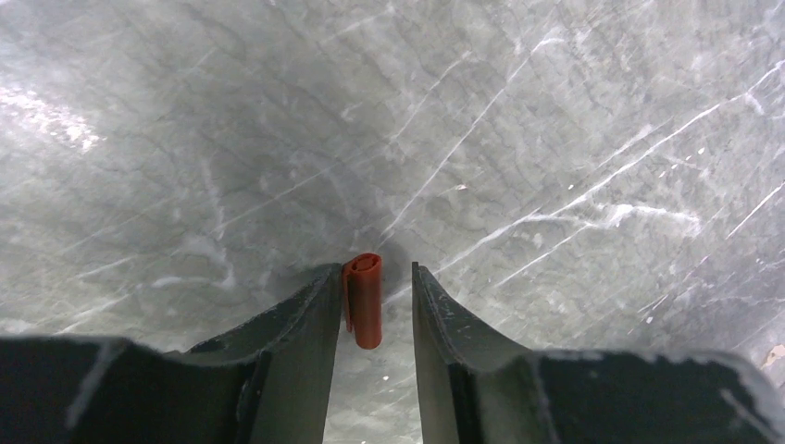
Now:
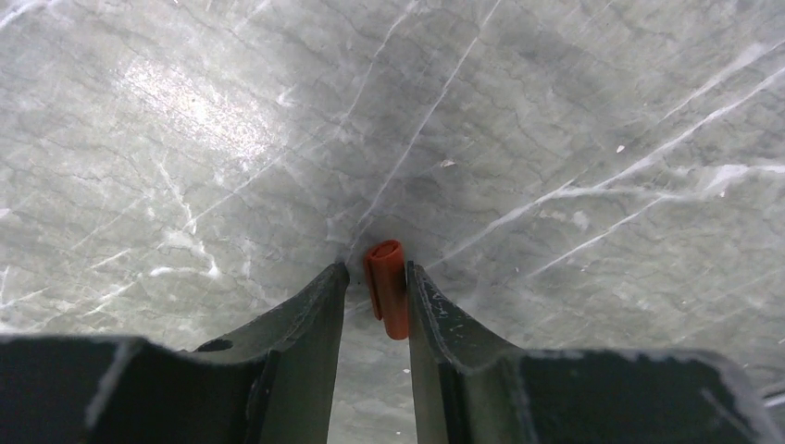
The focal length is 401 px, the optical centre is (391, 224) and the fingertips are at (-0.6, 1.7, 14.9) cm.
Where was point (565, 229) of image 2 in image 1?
[527, 247]
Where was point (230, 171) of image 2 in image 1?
[277, 177]
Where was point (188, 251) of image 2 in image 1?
[206, 258]
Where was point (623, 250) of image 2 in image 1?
[558, 264]
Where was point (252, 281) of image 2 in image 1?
[266, 292]
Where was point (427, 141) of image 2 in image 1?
[451, 166]
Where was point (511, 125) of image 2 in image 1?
[510, 161]
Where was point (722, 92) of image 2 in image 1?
[628, 154]
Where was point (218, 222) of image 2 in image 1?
[250, 228]
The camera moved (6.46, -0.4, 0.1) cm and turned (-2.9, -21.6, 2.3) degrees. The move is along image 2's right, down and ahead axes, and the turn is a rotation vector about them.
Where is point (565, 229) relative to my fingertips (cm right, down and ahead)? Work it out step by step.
Match in image 1: (527, 247)
Lens distortion: small
With the camera's turn undone = (527, 247) rotated by (2.9, 21.6, -2.3) degrees = (732, 219)
Disparity in x = 732 - 565 = 167 px
Pixels from centre = 732 - 391 = 341 px
Depth = (focal length × move right - pixels from centre × move ahead) / disparity = (401 × 6.46 - 341 × 0.1) / 167 = (2590.46 - 34.1) / 167 = 2556.36 / 167 = 15.3 cm
Right of the camera = (x - centre x) × depth / focal length = (565 - 391) × 15.3 / 401 = 6.6 cm
Down from the camera = (y - centre y) × depth / focal length = (229 - 224) × 15.3 / 401 = 0.2 cm
Offset = (right, down, depth) - fingertips = (6.6, 0.2, 15.3) - (-0.6, 1.7, 14.9) = (7.2, -1.5, 0.4) cm
Would the fingertips close on that exact spot? no
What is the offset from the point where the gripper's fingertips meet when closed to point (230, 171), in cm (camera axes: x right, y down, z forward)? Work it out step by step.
Match in image 1: (277, 177)
Lens distortion: small
With the camera's turn undone = (277, 177) rotated by (2.9, 21.6, -2.3) degrees = (429, 160)
Disparity in x = 429 - 230 = 199 px
Pixels from centre = 429 - 391 = 38 px
Depth = (focal length × move right - pixels from centre × move ahead) / disparity = (401 × 6.46 - 38 × 0.1) / 199 = (2590.46 - 3.8) / 199 = 2586.66 / 199 = 13.0 cm
Right of the camera = (x - centre x) × depth / focal length = (230 - 391) × 13.0 / 401 = -5.2 cm
Down from the camera = (y - centre y) × depth / focal length = (171 - 224) × 13.0 / 401 = -1.7 cm
Offset = (right, down, depth) - fingertips = (-5.2, -1.7, 13.0) - (-0.6, 1.7, 14.9) = (-4.6, -3.4, -1.9) cm
Would the fingertips close on that exact spot? no
